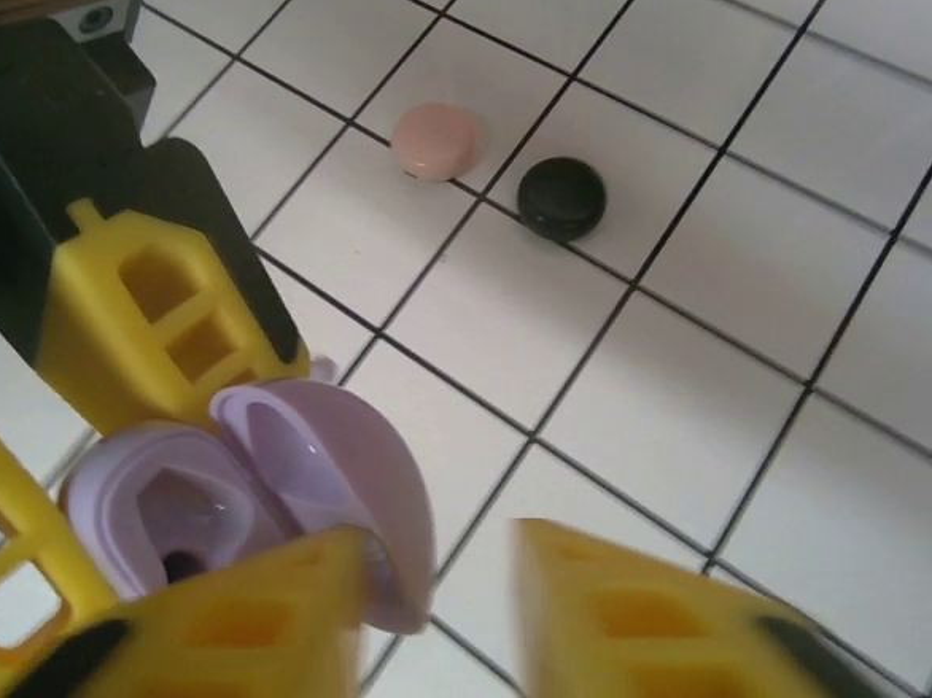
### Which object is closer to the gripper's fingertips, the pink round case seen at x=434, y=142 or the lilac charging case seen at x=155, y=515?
The lilac charging case

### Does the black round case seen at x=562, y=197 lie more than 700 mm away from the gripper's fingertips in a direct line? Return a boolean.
False

